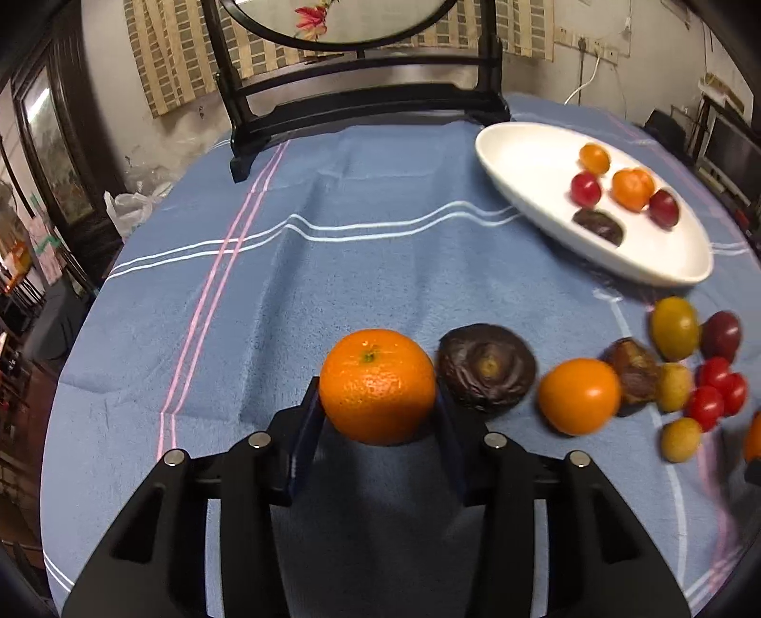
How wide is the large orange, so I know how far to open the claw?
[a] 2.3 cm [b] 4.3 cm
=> b
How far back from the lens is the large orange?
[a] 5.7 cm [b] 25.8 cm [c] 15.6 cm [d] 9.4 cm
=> d
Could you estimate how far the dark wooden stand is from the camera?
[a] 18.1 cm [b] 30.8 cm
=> b
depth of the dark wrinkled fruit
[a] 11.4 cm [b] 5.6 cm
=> a
